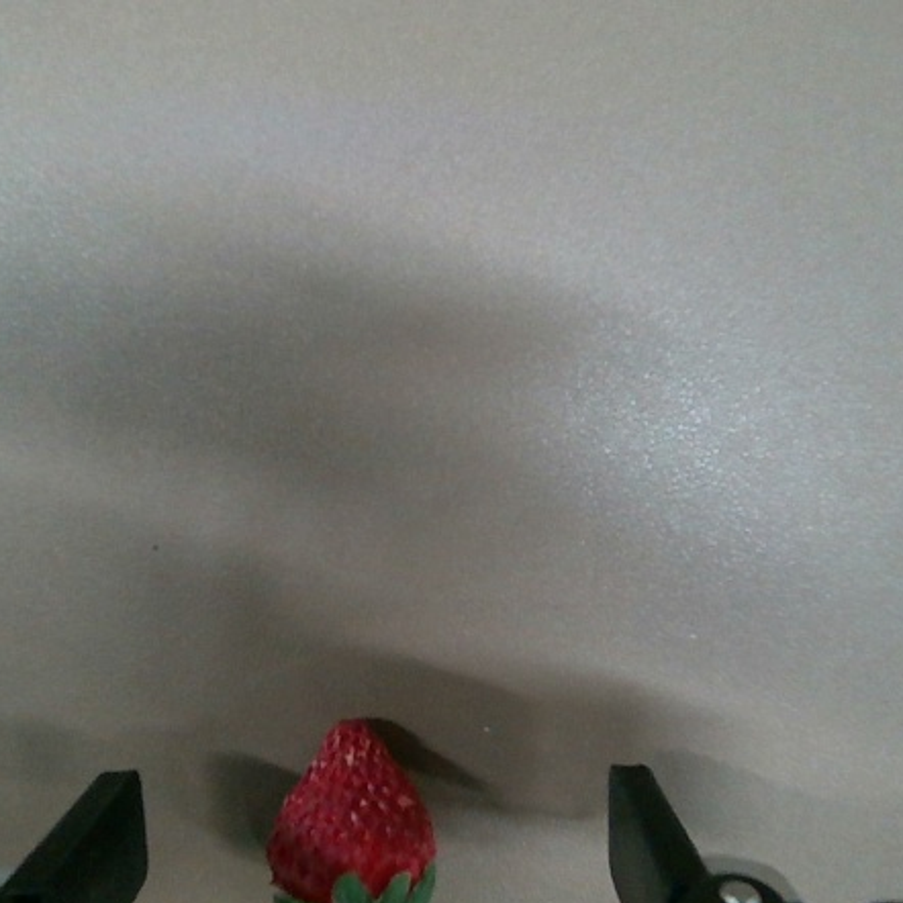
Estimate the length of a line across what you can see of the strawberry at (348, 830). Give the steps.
Actual size ~ 2.9 cm
Endpoints: (267, 846), (428, 815)
Size in the image = sqrt((428 - 267)**2 + (846 - 815)**2) = 164 px
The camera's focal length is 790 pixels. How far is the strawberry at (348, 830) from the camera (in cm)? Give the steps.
Distance = focal length * actual size / size in the image = 790 * 2.9 / 164 = 14.0 cm
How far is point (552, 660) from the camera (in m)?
0.15
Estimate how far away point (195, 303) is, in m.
0.15
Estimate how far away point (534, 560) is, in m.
0.15
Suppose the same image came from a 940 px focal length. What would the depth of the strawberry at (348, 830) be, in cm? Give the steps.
Distance = focal length * actual size / size in the image = 940 * 2.9 / 164 = 16.6 cm
